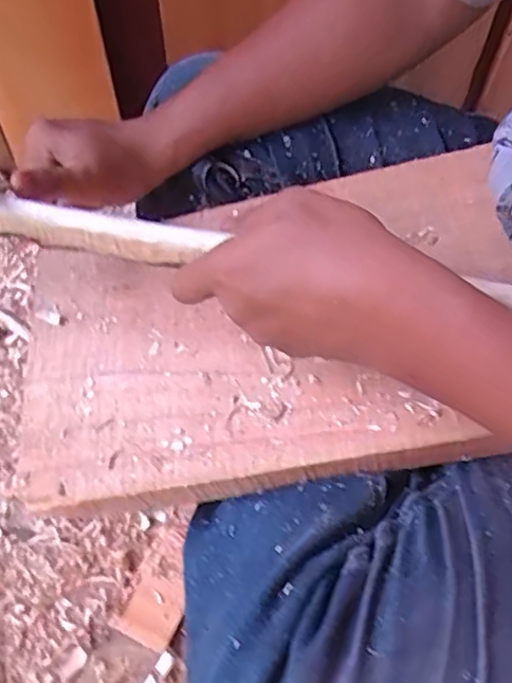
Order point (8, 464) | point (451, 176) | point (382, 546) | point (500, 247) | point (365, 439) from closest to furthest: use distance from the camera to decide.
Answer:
point (382, 546)
point (365, 439)
point (500, 247)
point (451, 176)
point (8, 464)

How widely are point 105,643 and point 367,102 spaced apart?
450mm

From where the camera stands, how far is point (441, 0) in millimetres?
419

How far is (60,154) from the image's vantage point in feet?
1.371

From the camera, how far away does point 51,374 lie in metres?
0.405

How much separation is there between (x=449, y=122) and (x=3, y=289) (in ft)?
1.413

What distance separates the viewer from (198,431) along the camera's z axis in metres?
0.362

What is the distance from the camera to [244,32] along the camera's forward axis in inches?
22.66

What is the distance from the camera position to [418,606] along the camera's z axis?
27.1cm

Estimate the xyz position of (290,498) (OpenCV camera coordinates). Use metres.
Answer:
(0.019, 0.085, 0.342)

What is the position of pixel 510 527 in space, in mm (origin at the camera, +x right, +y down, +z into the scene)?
(125, 91, 308)

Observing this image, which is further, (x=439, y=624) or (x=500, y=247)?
(x=500, y=247)

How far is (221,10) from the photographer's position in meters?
0.556

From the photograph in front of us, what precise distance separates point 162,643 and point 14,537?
0.147 meters

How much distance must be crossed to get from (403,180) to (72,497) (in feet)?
0.955

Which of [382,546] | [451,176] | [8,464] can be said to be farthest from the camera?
[8,464]

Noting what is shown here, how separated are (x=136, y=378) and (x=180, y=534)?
16.5 cm

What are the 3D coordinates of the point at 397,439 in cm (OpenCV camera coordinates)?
(7.4, 5.2, 33.3)

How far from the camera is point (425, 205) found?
41.1 centimetres

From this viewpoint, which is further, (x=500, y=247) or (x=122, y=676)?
(x=122, y=676)

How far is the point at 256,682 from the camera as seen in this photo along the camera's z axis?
0.262 metres

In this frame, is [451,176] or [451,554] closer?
[451,554]

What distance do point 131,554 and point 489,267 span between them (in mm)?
343
